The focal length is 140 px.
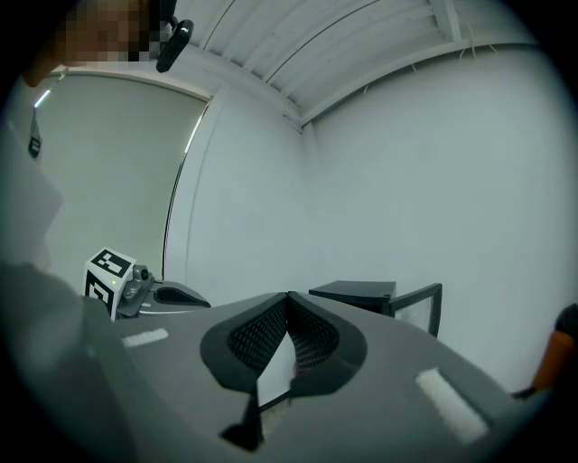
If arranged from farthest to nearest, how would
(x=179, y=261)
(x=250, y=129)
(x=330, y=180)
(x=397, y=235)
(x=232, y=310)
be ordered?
(x=330, y=180)
(x=250, y=129)
(x=397, y=235)
(x=179, y=261)
(x=232, y=310)

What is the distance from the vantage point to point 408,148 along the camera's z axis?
72.1 centimetres

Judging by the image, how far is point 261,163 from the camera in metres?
0.968

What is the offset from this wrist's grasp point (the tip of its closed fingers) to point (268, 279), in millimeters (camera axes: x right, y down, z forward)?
(-130, 268, 721)

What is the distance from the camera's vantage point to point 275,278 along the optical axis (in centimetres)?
86.1

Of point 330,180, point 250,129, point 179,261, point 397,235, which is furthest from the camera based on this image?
point 330,180

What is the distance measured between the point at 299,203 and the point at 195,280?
937mm

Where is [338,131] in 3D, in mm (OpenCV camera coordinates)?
(489, -998, 1188)

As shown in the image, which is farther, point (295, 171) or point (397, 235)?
point (295, 171)

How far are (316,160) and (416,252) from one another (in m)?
1.154

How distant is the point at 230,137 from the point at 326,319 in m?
1.121

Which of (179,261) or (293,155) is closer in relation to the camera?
(179,261)

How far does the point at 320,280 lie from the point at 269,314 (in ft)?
3.622

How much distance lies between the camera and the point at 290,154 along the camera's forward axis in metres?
1.224

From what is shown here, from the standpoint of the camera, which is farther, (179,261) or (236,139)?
(236,139)

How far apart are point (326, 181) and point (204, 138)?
1.025 metres

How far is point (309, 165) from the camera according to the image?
1.326 m

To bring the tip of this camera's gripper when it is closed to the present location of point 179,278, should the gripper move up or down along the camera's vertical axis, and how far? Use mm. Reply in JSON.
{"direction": "down", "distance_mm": 167}

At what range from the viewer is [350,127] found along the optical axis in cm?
108.9

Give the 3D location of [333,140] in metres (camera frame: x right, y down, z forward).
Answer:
(0.438, -0.897, 1.215)

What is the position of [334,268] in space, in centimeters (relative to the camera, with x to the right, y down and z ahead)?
(34.6, 30.7, 102.3)

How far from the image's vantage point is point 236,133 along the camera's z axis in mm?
853

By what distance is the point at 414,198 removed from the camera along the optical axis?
2.261 ft

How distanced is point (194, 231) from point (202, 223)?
0.183ft

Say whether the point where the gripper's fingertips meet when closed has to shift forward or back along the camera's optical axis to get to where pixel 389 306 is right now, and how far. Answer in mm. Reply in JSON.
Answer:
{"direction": "forward", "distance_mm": 275}

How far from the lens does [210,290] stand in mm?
592

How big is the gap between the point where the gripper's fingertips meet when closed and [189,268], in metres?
0.656
